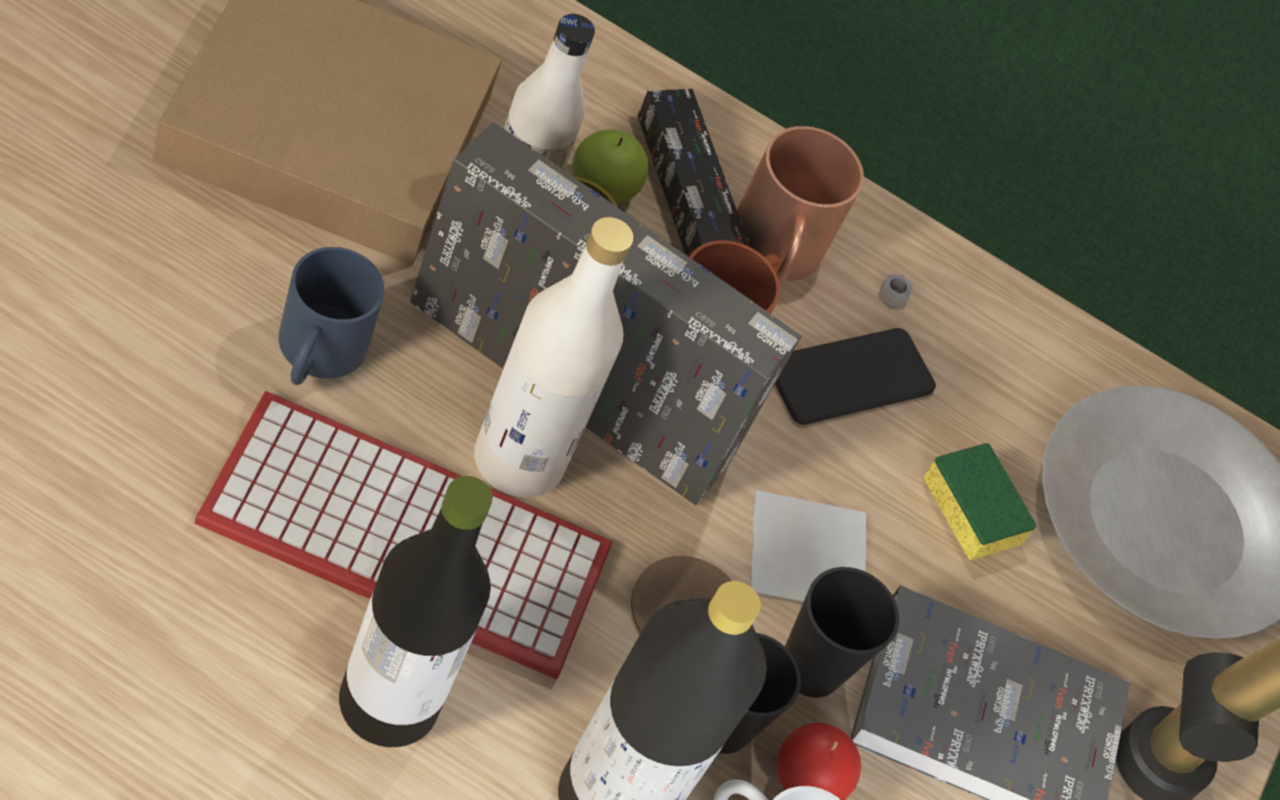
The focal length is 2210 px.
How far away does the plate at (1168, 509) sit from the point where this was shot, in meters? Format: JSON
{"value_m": 1.94}
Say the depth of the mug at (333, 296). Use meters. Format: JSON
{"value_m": 1.81}
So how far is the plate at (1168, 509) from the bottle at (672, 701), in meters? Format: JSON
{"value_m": 0.68}
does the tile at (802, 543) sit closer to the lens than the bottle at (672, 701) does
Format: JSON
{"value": false}
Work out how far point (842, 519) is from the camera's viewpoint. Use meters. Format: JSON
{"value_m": 1.84}
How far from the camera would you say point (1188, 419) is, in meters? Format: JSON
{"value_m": 1.99}
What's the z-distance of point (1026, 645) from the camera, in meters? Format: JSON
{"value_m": 1.79}
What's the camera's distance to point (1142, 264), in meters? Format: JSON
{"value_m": 2.97}
